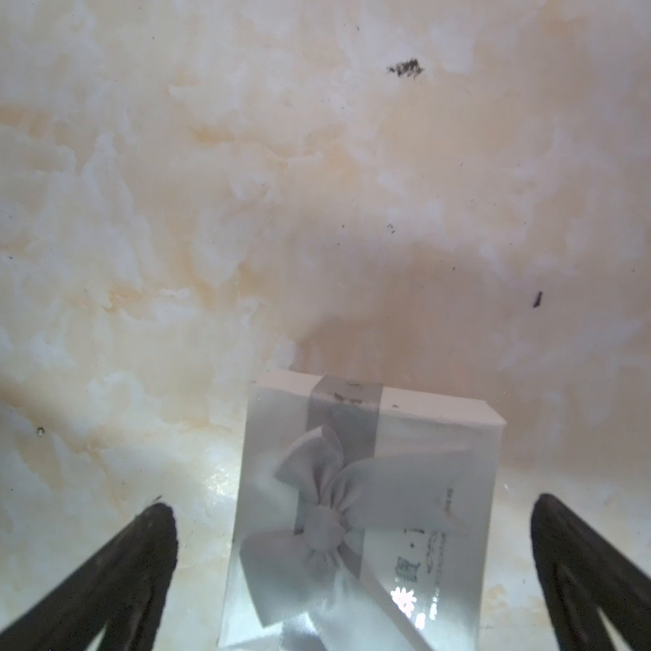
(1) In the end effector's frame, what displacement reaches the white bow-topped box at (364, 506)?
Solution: Right by 0.2 centimeters, up by 0.1 centimeters, forward by 0.3 centimeters
